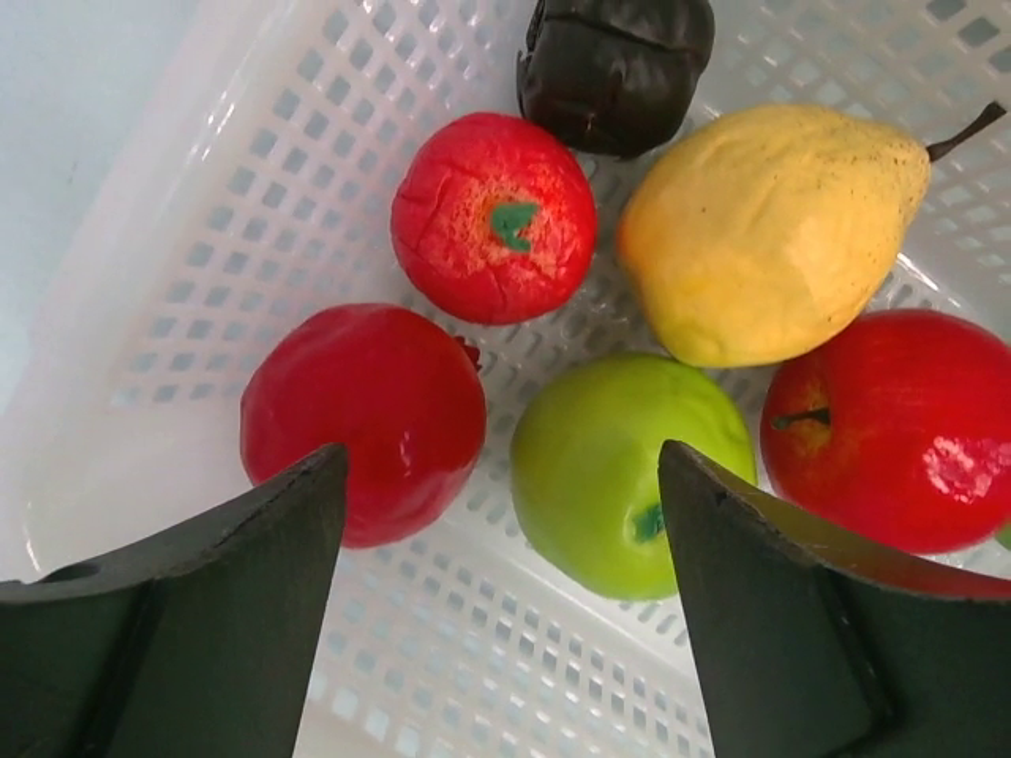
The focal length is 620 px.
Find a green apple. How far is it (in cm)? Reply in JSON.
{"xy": [632, 476], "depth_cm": 16.8}
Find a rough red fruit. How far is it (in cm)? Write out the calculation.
Location: (493, 218)
Edge pixels: (406, 176), (588, 267)
Size in the image = sqrt((588 - 406)^2 + (267 - 176)^2) = 203 px
Physical size ≈ 5.8 cm
Depth = focal length * physical size / size in the image = 620 * 5.8 / 203 = 17.7 cm
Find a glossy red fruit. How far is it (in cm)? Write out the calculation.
Location: (365, 417)
Edge pixels: (272, 352), (462, 485)
Size in the image = sqrt((462 - 272)^2 + (485 - 352)^2) = 232 px
Physical size ≈ 6.8 cm
Depth = focal length * physical size / size in the image = 620 * 6.8 / 232 = 18.2 cm
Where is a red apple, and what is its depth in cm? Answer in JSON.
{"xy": [893, 428], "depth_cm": 17.4}
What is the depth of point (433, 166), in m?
0.170
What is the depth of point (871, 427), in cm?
17.7
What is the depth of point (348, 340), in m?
0.172
